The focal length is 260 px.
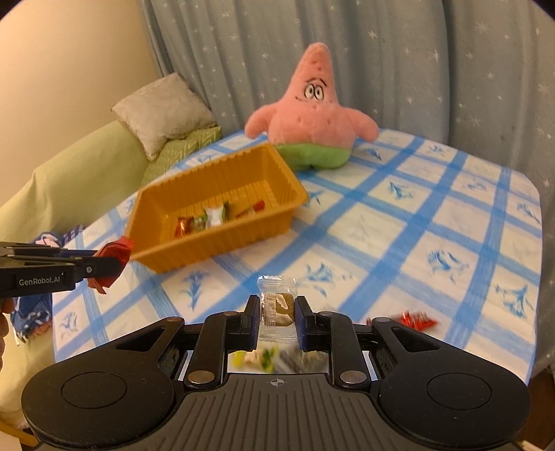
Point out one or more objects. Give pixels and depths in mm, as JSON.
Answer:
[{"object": "green sofa", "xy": [69, 180], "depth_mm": 993}, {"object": "yellow-green sweet", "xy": [253, 357], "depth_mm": 239}, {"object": "red wrapper", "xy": [416, 320], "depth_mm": 225}, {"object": "pink star-shaped plush toy", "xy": [312, 115], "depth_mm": 404}]

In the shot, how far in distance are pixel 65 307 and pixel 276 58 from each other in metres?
0.948

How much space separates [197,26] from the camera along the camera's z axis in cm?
88.2

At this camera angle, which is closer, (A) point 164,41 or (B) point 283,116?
(B) point 283,116

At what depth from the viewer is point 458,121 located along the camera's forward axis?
502 mm

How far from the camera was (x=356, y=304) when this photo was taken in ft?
0.900

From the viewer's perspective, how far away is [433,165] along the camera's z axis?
45.0 centimetres

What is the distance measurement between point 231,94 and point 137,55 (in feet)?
2.633

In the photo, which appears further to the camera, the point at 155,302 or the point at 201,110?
the point at 201,110

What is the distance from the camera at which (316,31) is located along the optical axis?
1.910 ft

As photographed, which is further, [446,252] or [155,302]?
[155,302]

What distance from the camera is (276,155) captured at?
42.4cm

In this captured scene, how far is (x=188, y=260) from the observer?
14.25 inches

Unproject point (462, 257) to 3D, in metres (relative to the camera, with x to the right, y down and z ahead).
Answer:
(0.243, 0.023, 0.278)

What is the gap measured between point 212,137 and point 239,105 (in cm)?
22.4

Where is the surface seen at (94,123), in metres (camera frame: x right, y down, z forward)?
(-1.082, -0.691, 1.143)

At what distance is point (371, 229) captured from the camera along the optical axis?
0.351m

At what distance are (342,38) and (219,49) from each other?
67.8cm
